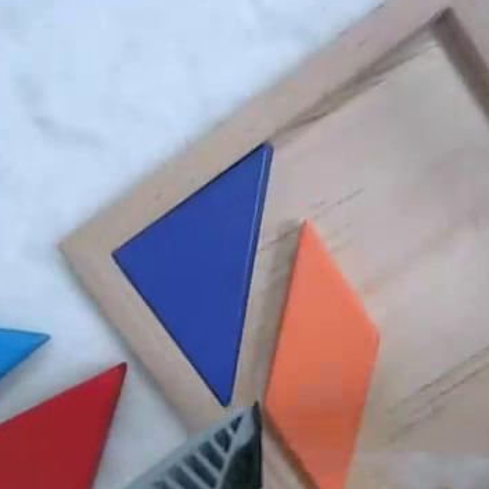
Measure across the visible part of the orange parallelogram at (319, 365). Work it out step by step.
Real span ≈ 2.6 cm
Endpoints: (275, 356), (372, 377)
Apparent span = √((372 - 275)² + (377 - 356)²) = 99 px
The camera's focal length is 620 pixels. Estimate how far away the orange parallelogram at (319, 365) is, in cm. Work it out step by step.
Depth = focal length × real span / apparent span = 620 × 2.6 / 99 = 16.3 cm
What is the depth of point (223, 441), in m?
0.116
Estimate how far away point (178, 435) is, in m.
0.170
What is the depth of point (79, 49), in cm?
15.9
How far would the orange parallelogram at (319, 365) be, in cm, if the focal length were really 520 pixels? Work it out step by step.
Depth = focal length × real span / apparent span = 520 × 2.6 / 99 = 13.7 cm
